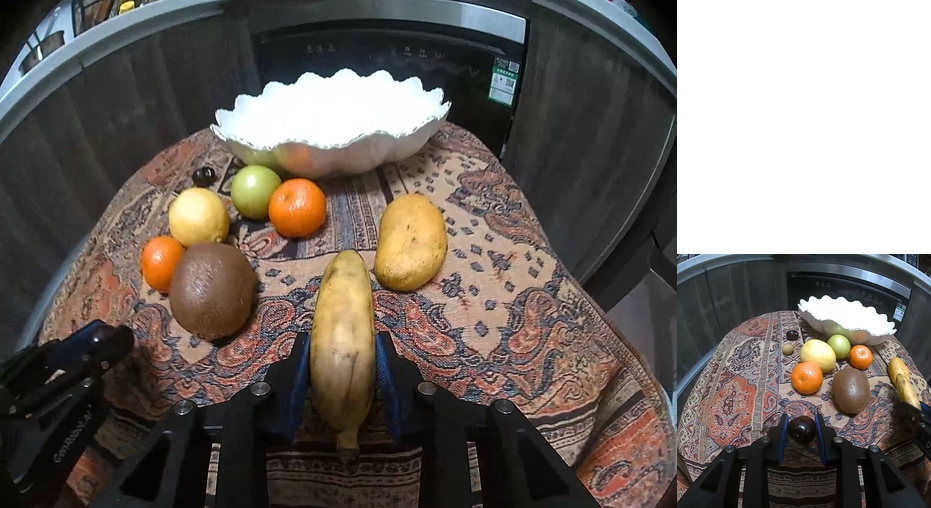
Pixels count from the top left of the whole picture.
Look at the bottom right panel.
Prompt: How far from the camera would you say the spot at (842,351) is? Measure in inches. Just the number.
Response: 8.4

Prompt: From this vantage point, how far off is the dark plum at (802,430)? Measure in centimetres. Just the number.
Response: 9.8

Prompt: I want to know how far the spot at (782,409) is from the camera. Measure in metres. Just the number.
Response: 0.164

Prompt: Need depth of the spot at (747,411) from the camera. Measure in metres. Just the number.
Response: 0.158

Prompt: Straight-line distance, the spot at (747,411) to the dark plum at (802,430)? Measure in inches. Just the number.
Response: 4.0

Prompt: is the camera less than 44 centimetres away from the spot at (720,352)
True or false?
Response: true

